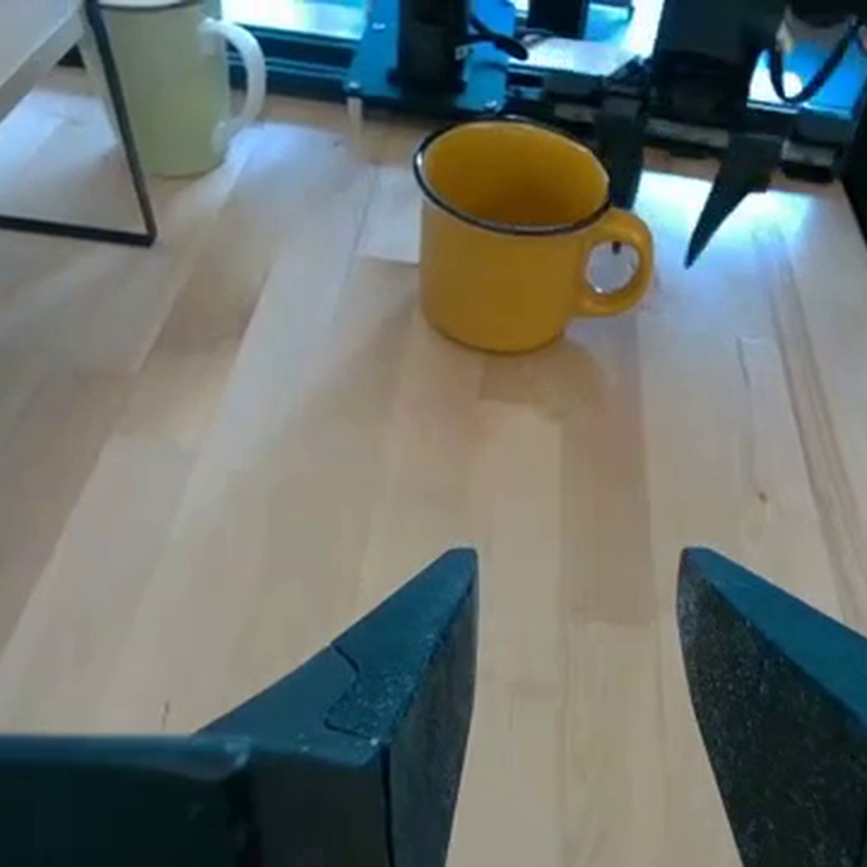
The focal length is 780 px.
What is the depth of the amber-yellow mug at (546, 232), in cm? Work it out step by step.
Actual span ~ 12.8 cm
Edge pixels: (422, 238), (649, 228)
Apparent span = sqrt((649 - 422)**2 + (238 - 228)**2) = 227 px
Depth = focal length * actual span / apparent span = 780 * 12.8 / 227 = 44.0 cm
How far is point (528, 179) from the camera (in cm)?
47.5
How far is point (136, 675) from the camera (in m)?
0.331
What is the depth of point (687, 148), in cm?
65.2
